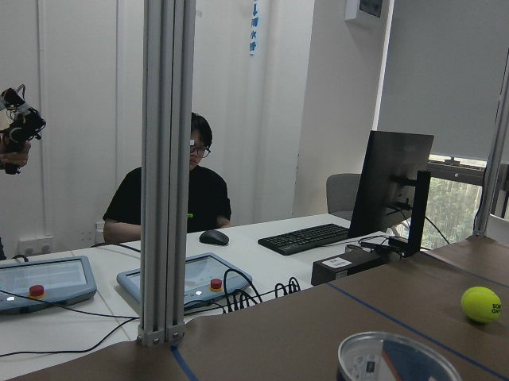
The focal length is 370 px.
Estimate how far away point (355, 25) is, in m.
2.519
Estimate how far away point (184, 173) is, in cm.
53.1
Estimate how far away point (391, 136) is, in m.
1.071
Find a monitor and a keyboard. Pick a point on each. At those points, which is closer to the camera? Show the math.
Monitor: at (393, 190), depth ≈ 117.1 cm
Keyboard: at (292, 242), depth ≈ 134.1 cm
Comparison: 117.1 < 134.1
Closer to the camera: monitor
